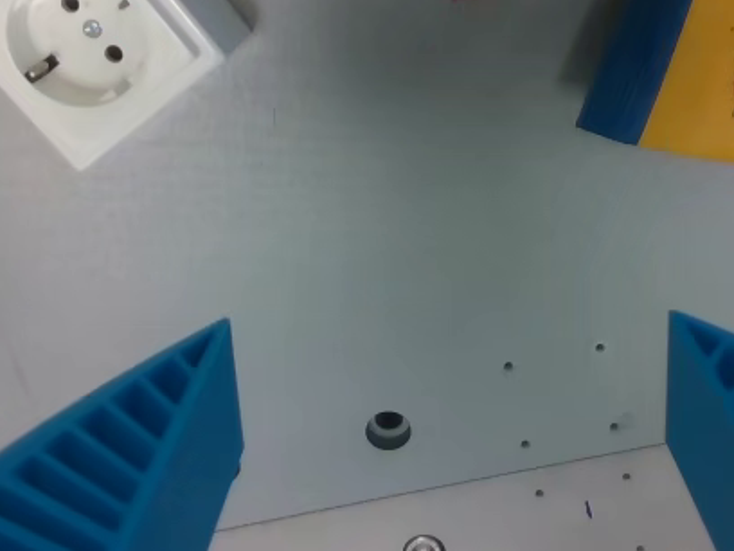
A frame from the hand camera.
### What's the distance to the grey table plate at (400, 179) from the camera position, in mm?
396 mm

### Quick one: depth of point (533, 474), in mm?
443 mm

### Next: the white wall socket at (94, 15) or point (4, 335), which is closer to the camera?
the white wall socket at (94, 15)

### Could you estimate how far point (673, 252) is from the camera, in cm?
40.4 cm

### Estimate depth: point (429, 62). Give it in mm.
378 mm

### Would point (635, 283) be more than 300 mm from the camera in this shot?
yes

